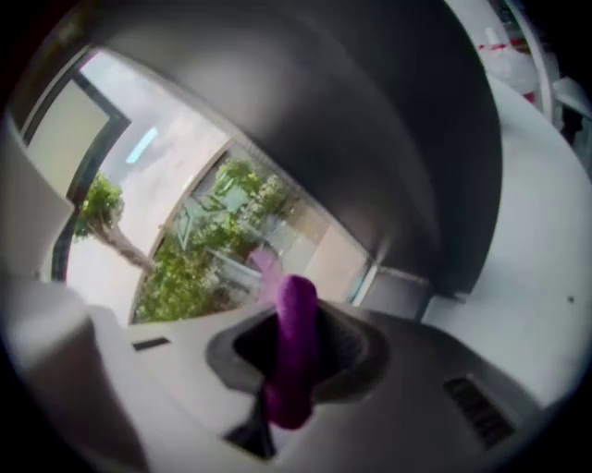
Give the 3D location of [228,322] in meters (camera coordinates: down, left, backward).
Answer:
(0.046, 0.036, -0.060)

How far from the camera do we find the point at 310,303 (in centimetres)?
8.9

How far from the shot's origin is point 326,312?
0.264 ft

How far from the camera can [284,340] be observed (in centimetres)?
7.7

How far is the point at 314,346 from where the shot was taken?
79 mm

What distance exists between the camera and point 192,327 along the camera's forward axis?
5.0 cm

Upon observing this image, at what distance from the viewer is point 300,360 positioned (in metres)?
0.070

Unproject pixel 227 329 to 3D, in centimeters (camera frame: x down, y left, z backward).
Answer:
(4.6, 3.4, -5.5)

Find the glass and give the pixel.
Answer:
[214, 231]

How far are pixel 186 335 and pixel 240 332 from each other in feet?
0.081

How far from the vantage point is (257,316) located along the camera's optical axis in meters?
0.073

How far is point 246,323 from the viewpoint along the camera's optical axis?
63mm
